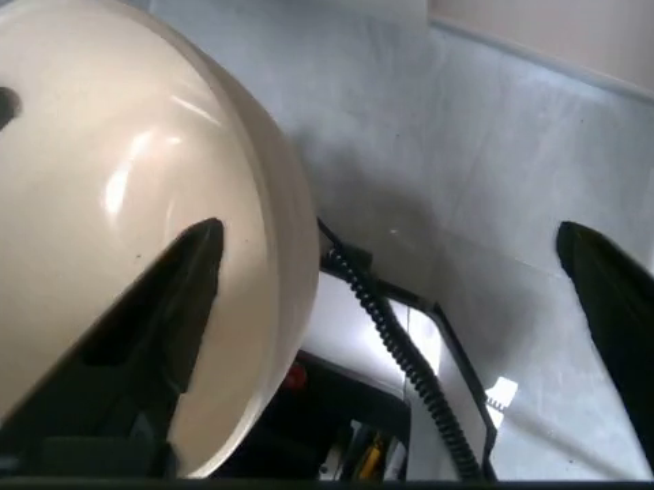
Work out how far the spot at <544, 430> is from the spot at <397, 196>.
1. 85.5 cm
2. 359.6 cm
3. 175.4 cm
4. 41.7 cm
4

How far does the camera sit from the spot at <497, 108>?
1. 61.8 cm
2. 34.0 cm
1

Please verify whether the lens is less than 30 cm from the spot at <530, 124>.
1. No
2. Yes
1

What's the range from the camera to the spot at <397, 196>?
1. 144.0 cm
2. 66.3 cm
2

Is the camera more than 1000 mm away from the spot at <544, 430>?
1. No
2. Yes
1

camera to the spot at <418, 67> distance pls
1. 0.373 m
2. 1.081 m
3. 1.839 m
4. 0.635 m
4

